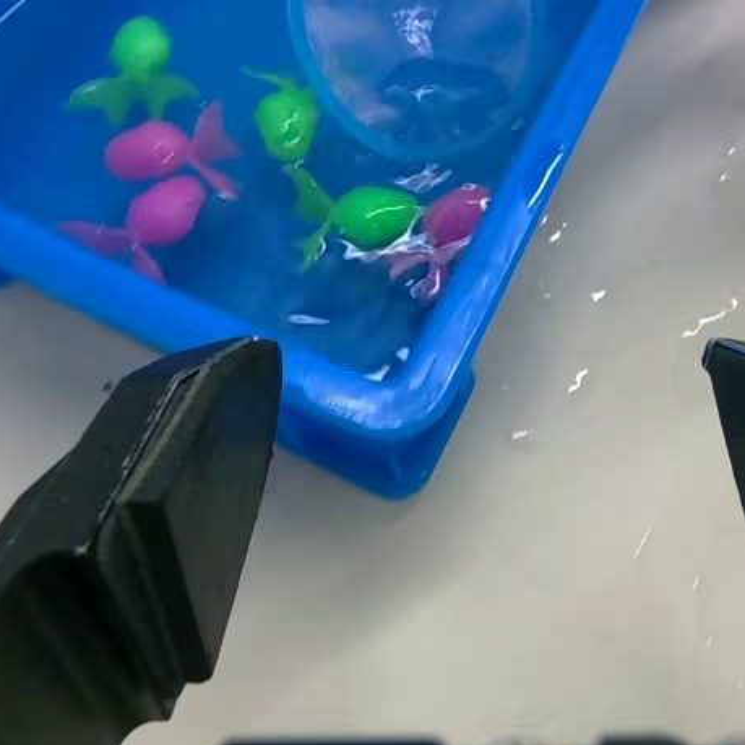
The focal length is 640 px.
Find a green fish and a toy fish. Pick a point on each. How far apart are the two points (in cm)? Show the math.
Green fish: pixel (140, 52), depth ≈ 19.4 cm
Toy fish: pixel (288, 114), depth ≈ 19.2 cm
Gap in the image plane ≈ 5.1 cm
Depth gap = 19.4 - 19.2 = 0.2 cm
Total distance = √(gap in the image plane² + depth gap²) = √(5.1² + 0.2²) = 5.1 cm
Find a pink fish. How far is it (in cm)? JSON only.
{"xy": [155, 150], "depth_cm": 18.8}
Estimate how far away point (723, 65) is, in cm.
25.9
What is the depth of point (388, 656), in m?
0.171
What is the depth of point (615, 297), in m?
0.216
